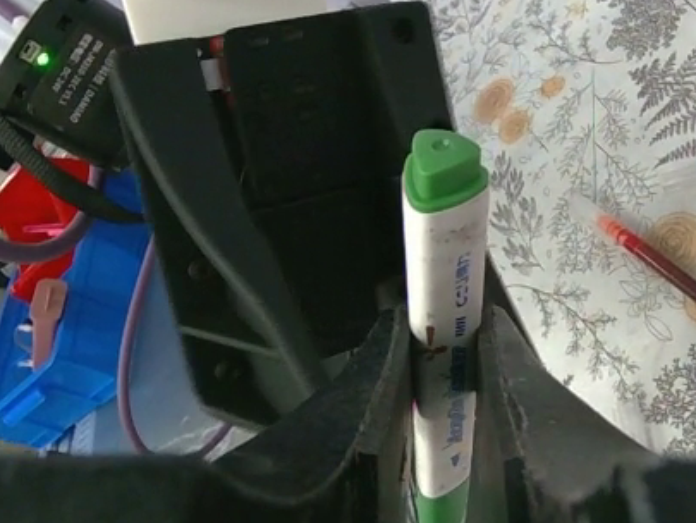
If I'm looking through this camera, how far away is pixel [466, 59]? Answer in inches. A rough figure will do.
24in
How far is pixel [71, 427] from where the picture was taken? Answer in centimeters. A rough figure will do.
88cm
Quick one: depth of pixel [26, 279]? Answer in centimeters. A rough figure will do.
93cm
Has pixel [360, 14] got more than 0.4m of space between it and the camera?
nope
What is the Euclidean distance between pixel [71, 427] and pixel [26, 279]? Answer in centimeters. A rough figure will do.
18cm
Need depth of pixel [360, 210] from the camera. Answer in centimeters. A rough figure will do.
22cm
